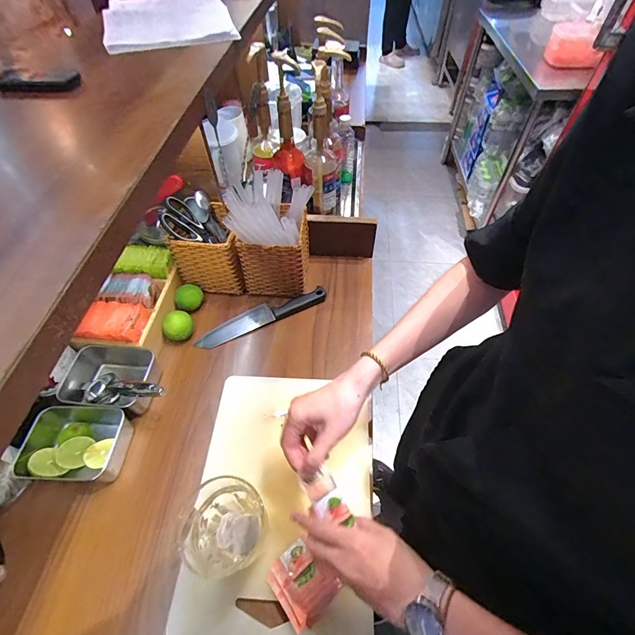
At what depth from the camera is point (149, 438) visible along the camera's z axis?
0.555 meters

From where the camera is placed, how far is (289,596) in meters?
0.415

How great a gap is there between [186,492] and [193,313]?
13.01 inches

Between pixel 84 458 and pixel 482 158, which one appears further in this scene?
pixel 482 158

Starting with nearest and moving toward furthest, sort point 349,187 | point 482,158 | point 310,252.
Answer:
point 310,252 → point 349,187 → point 482,158

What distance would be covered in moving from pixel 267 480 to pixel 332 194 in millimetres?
668

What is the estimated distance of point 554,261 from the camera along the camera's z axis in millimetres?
250

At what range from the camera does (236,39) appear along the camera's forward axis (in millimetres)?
658

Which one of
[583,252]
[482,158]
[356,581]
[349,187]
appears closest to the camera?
[583,252]

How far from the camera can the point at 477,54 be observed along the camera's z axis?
188.9 cm

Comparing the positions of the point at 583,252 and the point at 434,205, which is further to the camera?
the point at 434,205

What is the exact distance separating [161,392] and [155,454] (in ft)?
0.361

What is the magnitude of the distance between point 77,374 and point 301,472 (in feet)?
1.582

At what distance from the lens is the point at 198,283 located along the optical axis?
2.308ft

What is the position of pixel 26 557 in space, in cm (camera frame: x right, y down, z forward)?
(-39.4, 32.5, 46.9)

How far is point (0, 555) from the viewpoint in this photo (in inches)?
18.13

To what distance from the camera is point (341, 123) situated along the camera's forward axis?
3.133 feet

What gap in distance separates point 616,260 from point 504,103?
5.861 feet

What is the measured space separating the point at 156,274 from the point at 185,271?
0.053 meters

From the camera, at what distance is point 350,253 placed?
2.517 ft

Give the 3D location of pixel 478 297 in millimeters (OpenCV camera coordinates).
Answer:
(186, -23, 400)

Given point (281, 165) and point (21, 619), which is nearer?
point (21, 619)

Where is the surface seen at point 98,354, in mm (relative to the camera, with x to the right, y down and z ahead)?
(-395, 67, 625)
